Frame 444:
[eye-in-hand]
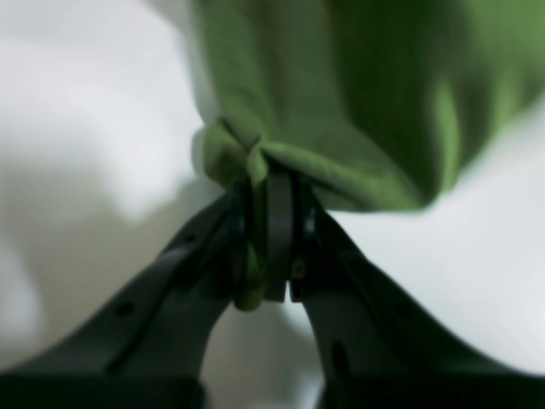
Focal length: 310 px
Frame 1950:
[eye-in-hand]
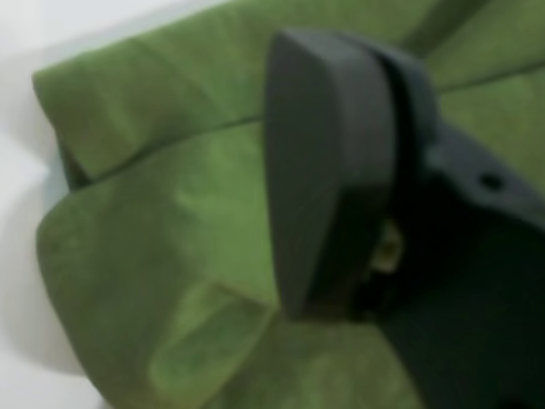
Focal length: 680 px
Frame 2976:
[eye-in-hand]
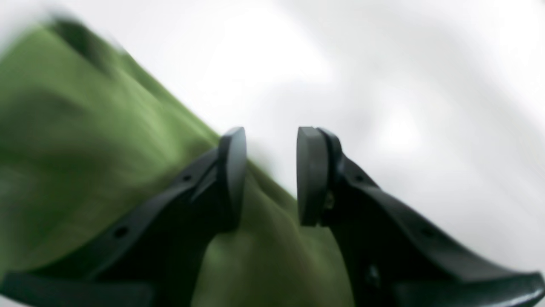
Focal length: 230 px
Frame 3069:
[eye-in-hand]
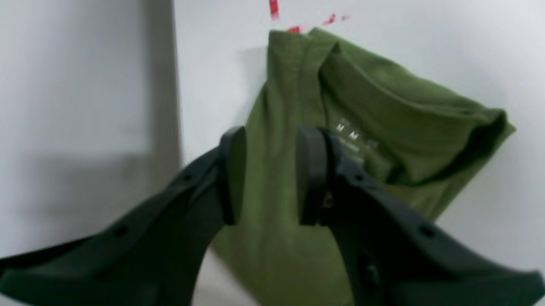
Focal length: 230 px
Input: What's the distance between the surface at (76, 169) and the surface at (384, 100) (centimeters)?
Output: 45.2
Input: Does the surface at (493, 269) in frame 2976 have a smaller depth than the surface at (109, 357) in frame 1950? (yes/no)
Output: yes
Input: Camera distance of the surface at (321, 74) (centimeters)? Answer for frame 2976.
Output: 15.3
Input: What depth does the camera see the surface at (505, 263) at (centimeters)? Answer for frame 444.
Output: 13.1
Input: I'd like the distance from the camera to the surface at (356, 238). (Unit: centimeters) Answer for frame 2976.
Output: 7.8
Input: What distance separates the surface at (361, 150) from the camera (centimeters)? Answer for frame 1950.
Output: 8.3
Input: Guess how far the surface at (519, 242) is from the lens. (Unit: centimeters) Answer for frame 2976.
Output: 14.8
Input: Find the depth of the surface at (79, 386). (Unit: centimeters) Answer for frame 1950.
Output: 20.3
